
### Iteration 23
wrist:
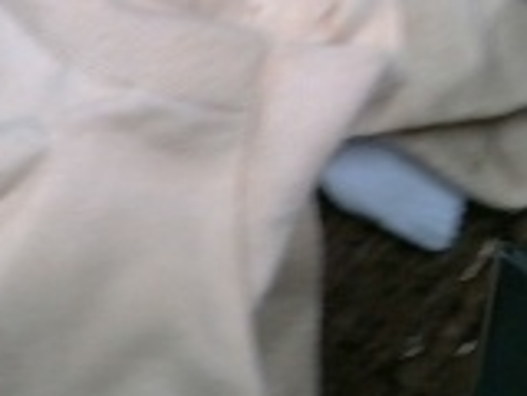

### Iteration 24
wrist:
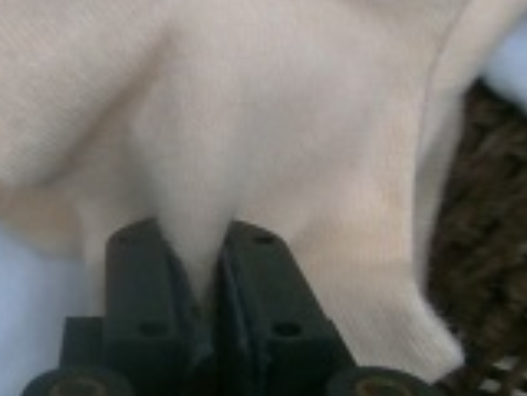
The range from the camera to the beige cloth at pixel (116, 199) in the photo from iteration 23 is 158 mm.
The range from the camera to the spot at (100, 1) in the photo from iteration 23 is 168 mm.
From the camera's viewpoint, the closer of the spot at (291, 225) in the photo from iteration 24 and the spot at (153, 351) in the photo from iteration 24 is the spot at (153, 351) in the photo from iteration 24.
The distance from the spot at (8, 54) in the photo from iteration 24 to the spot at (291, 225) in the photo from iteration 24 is 46 mm.
